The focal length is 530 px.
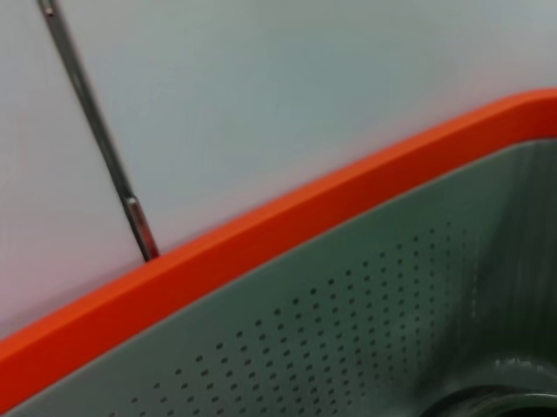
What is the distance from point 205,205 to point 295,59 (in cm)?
6.7

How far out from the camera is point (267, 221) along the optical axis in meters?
0.217

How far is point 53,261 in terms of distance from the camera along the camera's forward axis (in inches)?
7.70

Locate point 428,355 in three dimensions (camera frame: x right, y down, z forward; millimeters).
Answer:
(95, 88, 327)

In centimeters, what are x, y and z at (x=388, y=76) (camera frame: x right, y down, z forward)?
(5.0, -5.8, 22.9)

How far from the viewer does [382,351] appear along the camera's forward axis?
11.85 inches

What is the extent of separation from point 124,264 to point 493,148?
0.182 meters

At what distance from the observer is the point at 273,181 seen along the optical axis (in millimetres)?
224

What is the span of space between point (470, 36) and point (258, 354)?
0.175 metres

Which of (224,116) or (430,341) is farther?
(430,341)

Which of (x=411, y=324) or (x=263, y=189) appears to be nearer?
(x=263, y=189)

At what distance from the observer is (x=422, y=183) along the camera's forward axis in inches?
9.89

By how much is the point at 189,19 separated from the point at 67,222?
0.273 ft

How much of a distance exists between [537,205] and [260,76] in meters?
0.174

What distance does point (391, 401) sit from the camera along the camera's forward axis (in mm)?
331

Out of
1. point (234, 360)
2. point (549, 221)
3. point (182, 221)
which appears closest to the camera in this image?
point (182, 221)

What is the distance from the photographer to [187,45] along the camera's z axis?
18.0cm

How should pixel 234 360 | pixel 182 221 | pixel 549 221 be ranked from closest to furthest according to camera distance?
1. pixel 182 221
2. pixel 234 360
3. pixel 549 221

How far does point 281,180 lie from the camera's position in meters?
0.226

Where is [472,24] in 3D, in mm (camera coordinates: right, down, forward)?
(89, -84, 238)

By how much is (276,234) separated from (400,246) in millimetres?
76

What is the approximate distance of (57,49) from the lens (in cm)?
16.3
